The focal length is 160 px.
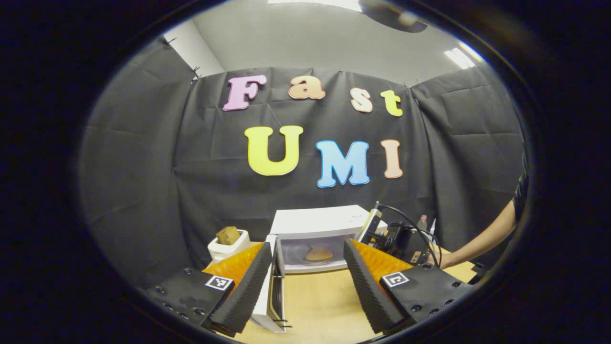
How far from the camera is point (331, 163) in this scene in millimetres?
927

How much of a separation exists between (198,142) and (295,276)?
100.4 cm

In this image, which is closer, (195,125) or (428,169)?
(195,125)

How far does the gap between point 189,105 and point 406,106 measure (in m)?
1.758

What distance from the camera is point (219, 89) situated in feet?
2.582

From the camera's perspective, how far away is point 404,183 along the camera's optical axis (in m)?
0.992

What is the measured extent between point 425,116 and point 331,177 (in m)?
1.119

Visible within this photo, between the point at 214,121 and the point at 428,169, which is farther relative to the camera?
the point at 428,169

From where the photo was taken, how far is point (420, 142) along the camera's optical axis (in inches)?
38.54

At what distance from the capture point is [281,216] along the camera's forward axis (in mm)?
662

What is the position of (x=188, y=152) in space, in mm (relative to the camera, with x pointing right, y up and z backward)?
(-743, 166, -750)

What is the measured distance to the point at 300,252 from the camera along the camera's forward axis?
63.4cm

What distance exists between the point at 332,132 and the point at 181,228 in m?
1.229

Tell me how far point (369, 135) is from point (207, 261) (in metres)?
1.545

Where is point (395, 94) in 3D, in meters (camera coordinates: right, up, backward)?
(0.805, 0.827, -1.003)

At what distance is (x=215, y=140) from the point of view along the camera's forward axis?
2.624 feet

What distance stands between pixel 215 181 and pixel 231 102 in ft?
1.935

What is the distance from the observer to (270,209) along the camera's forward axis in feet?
2.835

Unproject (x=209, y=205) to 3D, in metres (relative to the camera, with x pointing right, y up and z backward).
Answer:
(-0.582, -0.206, -0.777)

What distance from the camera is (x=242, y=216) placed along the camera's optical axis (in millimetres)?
824
